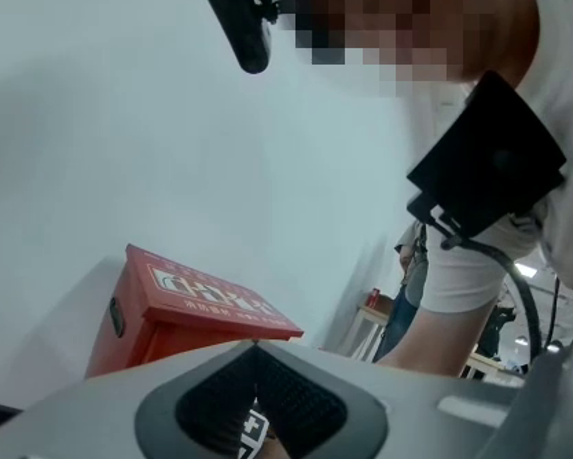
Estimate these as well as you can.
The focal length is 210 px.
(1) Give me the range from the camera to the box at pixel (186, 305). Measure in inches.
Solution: Maybe 8.3 inches.
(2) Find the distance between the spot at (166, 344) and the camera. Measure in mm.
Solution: Its depth is about 187 millimetres.
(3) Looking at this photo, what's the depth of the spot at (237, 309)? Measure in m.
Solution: It's 0.309 metres away.
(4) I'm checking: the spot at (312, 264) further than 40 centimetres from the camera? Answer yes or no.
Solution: yes
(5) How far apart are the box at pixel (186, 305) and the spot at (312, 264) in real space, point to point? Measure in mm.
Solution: 568 millimetres or so.
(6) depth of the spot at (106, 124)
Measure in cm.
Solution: 24.4 centimetres.
